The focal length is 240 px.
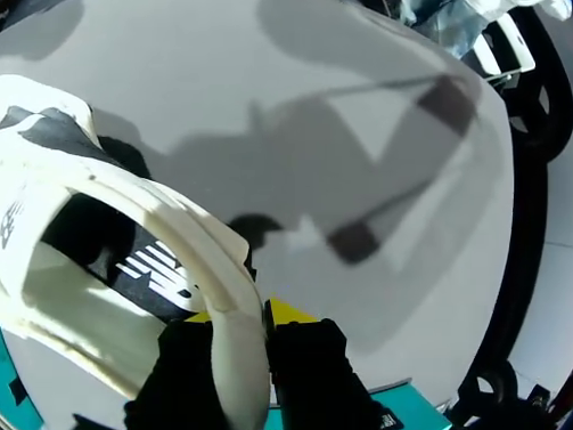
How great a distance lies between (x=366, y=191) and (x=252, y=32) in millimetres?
239

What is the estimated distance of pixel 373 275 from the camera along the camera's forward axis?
0.282 meters

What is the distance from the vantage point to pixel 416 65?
289mm

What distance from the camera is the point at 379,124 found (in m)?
0.274

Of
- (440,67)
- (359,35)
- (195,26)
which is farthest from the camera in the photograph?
(440,67)

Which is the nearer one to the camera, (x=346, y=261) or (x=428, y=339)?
(x=346, y=261)

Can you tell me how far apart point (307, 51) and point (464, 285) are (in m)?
0.448

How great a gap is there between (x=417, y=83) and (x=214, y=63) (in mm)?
291

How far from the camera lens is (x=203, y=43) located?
0.221m

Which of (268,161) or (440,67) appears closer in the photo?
(268,161)

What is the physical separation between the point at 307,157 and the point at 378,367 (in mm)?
325

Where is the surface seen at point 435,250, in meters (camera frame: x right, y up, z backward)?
(0.223, -0.052, -0.307)

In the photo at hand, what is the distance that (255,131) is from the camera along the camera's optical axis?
0.792ft

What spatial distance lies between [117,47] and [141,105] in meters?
0.109

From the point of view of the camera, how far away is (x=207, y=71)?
22.6 centimetres

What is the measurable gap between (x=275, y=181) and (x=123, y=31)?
0.294m

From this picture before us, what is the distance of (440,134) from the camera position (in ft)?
0.988

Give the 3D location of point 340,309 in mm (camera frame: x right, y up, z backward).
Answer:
(67, -115, -274)

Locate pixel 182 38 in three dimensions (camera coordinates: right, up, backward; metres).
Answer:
(-0.120, 0.215, -0.215)

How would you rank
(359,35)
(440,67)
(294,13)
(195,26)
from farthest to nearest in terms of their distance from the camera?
(440,67)
(359,35)
(294,13)
(195,26)

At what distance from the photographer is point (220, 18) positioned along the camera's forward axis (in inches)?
8.76

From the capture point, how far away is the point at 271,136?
0.245m

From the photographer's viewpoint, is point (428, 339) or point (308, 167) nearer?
point (308, 167)
